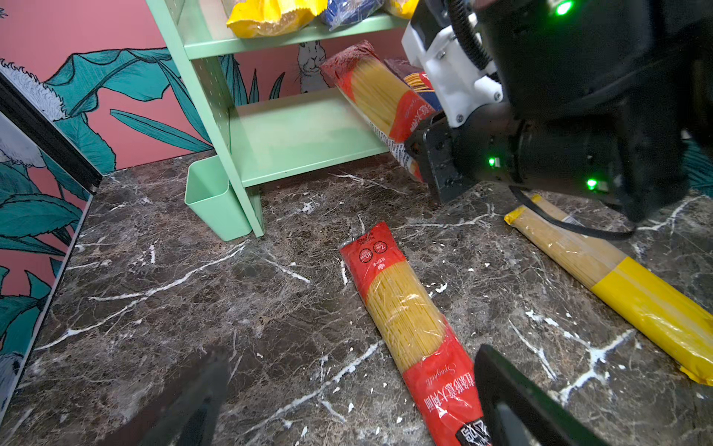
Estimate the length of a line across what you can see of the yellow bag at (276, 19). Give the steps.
True size ≈ 7.1 cm
Endpoints: (228, 19), (313, 19)
Apparent size = 313 - 228 = 85 px
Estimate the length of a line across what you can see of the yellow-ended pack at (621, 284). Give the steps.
True size ≈ 7.1 cm
Endpoints: (606, 303), (639, 264)
Apparent size = sqrt((639 - 606)^2 + (303 - 264)^2) = 51 px
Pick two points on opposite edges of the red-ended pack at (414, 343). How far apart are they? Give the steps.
True size ≈ 7.8 cm
Endpoints: (391, 355), (449, 326)
Apparent size = sqrt((449 - 391)^2 + (355 - 326)^2) = 65 px
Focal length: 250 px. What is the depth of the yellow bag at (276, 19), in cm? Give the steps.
Distance from the camera = focal length * true size / apparent size = 250 * 7.1 / 85 = 20.9 cm
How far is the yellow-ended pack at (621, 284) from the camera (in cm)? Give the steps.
Distance from the camera = focal length * true size / apparent size = 250 * 7.1 / 51 = 34.8 cm
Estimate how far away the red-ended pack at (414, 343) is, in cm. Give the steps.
Distance from the camera = focal length * true size / apparent size = 250 * 7.8 / 65 = 30.0 cm
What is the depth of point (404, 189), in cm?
49.4
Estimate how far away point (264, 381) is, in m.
0.30
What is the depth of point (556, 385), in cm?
29.4
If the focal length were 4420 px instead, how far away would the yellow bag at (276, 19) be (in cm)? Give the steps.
Distance from the camera = focal length * true size / apparent size = 4420 * 7.1 / 85 = 369.2 cm
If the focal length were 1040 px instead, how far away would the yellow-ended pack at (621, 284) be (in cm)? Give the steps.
Distance from the camera = focal length * true size / apparent size = 1040 * 7.1 / 51 = 144.8 cm
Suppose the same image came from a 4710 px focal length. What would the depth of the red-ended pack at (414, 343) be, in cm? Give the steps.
Distance from the camera = focal length * true size / apparent size = 4710 * 7.8 / 65 = 565.2 cm
